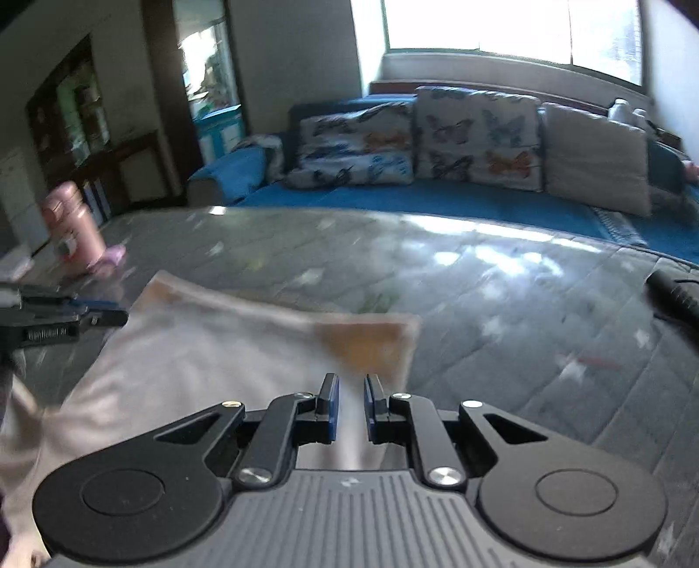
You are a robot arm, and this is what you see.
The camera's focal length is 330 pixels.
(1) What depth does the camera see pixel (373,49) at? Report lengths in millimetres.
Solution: 1635 millimetres or so.
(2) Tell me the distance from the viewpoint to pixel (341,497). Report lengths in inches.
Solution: Somewhere near 2.0 inches.
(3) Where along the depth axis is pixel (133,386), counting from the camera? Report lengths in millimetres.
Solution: It's about 231 millimetres away.
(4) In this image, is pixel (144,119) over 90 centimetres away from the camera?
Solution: Yes.
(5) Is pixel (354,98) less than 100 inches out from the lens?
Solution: Yes.
